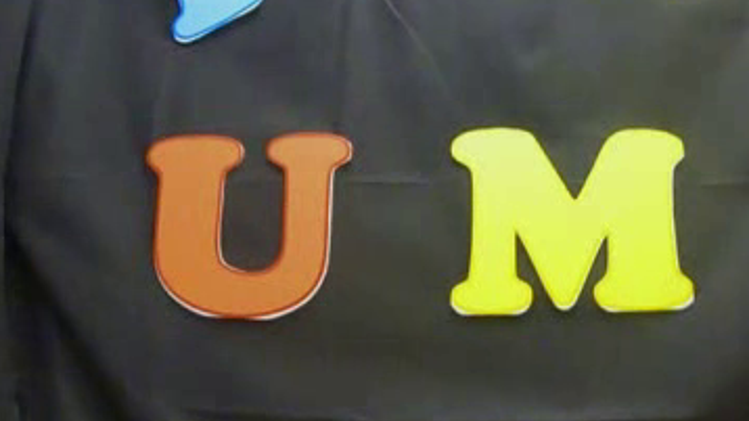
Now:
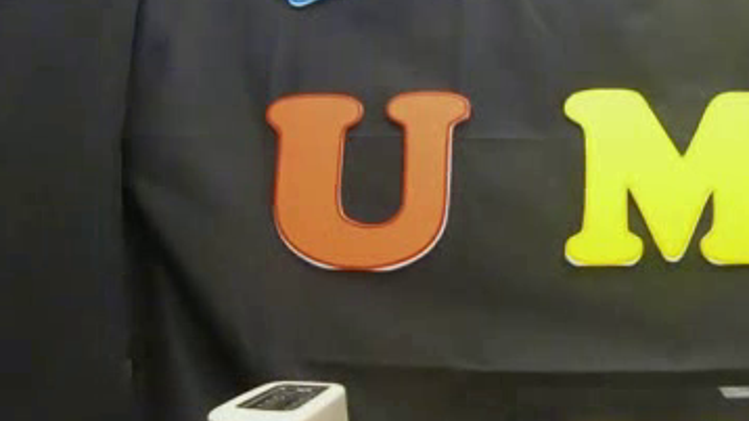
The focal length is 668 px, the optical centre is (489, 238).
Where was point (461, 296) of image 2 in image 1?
[342, 346]
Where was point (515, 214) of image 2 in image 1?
[399, 261]
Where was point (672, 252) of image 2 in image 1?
[563, 299]
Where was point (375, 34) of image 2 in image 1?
[260, 72]
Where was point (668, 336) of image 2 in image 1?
[559, 388]
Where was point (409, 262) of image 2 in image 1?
[288, 311]
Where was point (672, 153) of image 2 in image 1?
[564, 195]
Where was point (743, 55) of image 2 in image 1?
[644, 89]
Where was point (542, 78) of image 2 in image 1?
[430, 117]
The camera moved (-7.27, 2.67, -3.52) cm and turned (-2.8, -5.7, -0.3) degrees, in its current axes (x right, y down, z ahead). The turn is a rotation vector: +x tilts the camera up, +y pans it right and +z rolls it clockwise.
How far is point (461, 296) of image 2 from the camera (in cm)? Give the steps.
Match in image 1: (342, 346)
Lens distortion: too large to triangulate
Depth: about 92.8 cm
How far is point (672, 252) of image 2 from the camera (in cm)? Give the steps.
Match in image 1: (563, 299)
Lens distortion: too large to triangulate
Depth: about 91.3 cm
